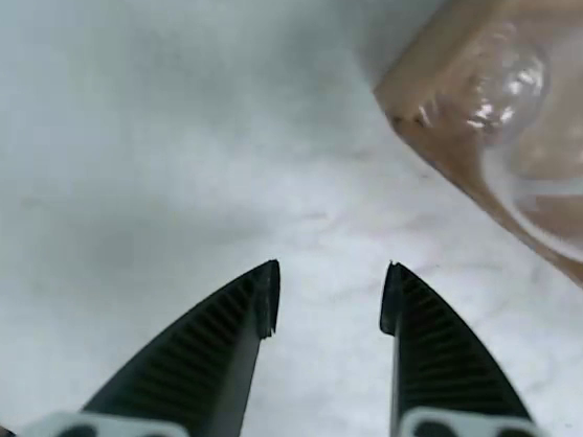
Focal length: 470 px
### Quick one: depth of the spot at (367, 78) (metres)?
Around 0.151 metres.

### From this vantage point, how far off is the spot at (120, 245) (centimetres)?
Around 17.6 centimetres.

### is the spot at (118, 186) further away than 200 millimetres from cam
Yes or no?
No.

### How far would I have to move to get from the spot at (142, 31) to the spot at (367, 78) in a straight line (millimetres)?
Around 72 millimetres.

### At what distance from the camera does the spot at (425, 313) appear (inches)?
Around 4.4 inches.

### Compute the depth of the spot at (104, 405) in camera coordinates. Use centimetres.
Around 8.4 centimetres.

